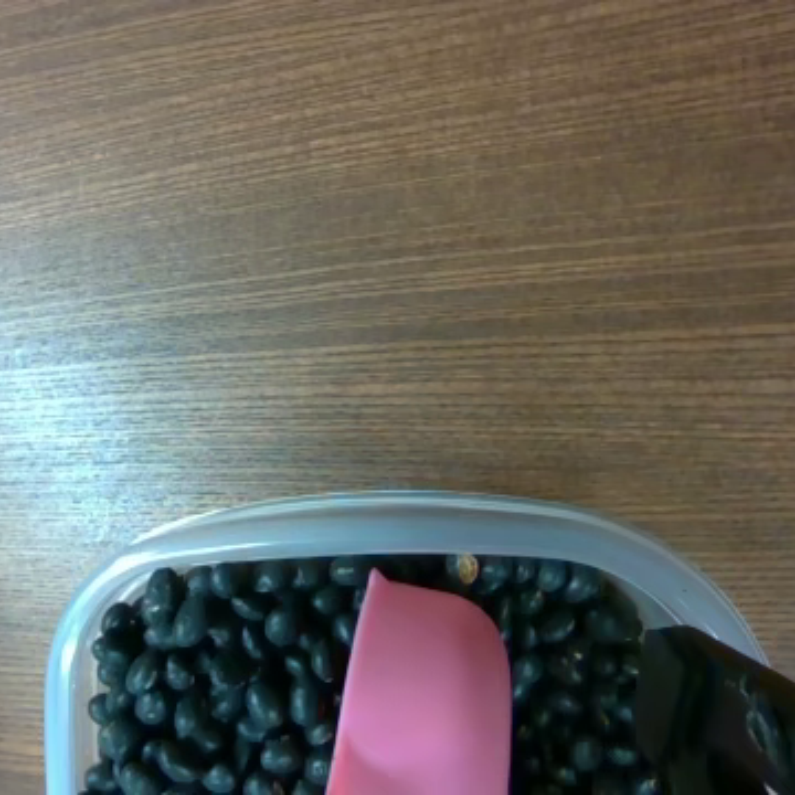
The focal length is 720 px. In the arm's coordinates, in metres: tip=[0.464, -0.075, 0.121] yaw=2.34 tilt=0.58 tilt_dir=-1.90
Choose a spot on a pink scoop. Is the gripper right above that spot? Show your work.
Pink scoop: pixel (422, 725)
Where the gripper would land: (402, 575)
Gap right in the image ~ 0.006 m
Gap up in the image ~ -0.027 m
Image right, in the arm's axes = (cos(yaw), sin(yaw)) = (cos(2.34), sin(2.34)) = (-0.696, 0.718)
Image up, in the arm's axes = (-sin(yaw), cos(yaw)) = (-0.718, -0.696)
Move = gap right * image right + gap up * image up = 0.006 * (-0.696, 0.718) + (-0.027) * (-0.718, -0.696) = (0.015, 0.023) m
Goal = tip + move = (0.464, -0.075) + (0.015, 0.023) = (0.479, -0.052) m
Distance to move = sqrt(0.015**2 + 0.023**2) = 0.027 m
Lined up (within 0.02 m)? 0.027 >= 0.02, so no
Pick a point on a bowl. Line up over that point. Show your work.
Bowl: pixel (378, 522)
Where the gripper would land: (402, 575)
Gap right in the image ~ -0.004 m
Gap up in the image ~ 0.013 m
Image right, in the arm's axes = (cos(yaw), sin(yaw)) = (cos(2.34), sin(2.34)) = (-0.696, 0.718)
Image up, in the arm's axes = (-sin(yaw), cos(yaw)) = (-0.718, -0.696)
Move = gap right * image right + gap up * image up = -0.004 * (-0.696, 0.718) + 0.013 * (-0.718, -0.696) = (-0.007, -0.012) m
Goal = tip + move = (0.464, -0.075) + (-0.007, -0.012) = (0.457, -0.087) m
Distance to move = sqrt((-0.007)**2 + (-0.012)**2) = 0.014 m
Lined up before moving (within 0.02 m)? 0.014 < 0.02, so yes
